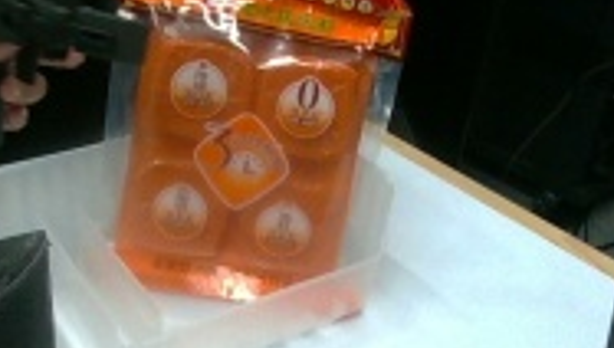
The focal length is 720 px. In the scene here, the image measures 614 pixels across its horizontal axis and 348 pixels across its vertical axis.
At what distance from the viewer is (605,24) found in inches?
60.62

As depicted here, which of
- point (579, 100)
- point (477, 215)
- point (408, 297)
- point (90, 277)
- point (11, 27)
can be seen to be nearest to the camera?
point (11, 27)

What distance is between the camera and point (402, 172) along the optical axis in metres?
0.664

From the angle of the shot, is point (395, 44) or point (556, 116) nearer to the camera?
point (395, 44)

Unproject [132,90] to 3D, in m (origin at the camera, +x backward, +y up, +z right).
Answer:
(-0.459, 0.053, -0.112)

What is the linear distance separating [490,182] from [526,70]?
29.7 centimetres

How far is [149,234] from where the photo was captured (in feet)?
1.520

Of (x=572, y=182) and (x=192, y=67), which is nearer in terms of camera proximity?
(x=192, y=67)

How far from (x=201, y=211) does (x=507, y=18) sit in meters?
1.306

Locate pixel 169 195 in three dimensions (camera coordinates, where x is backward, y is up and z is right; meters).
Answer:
(-0.460, -0.014, -0.090)

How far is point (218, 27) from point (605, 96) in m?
1.369

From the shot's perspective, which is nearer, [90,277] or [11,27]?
[11,27]

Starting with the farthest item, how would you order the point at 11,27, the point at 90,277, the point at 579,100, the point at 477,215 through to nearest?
the point at 579,100 → the point at 477,215 → the point at 90,277 → the point at 11,27

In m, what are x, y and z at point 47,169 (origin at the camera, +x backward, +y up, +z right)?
(-0.449, 0.003, -0.166)

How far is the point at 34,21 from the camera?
0.376 metres

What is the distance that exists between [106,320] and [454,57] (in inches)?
53.28

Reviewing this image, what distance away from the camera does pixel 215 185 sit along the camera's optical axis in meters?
0.461

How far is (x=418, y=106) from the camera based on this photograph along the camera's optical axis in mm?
1764

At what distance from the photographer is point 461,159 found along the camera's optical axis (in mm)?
1742

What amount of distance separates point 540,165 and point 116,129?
55.90 inches

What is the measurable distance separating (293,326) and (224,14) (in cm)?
19.8

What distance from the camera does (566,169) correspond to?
5.637 ft

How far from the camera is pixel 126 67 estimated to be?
0.454 metres
